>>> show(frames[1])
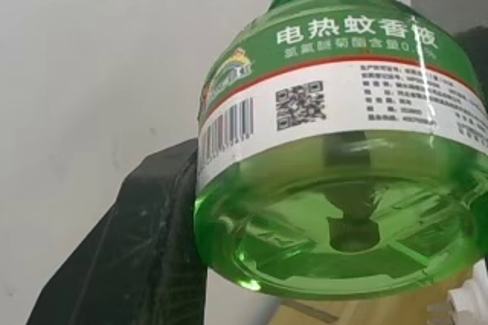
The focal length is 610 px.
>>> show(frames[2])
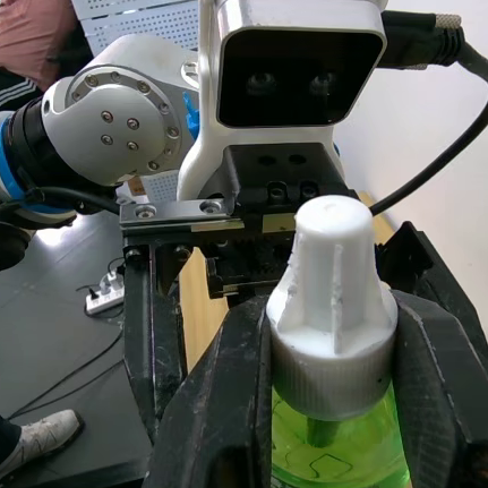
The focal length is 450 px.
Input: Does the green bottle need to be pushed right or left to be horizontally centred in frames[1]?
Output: left
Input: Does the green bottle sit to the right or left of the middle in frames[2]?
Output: right
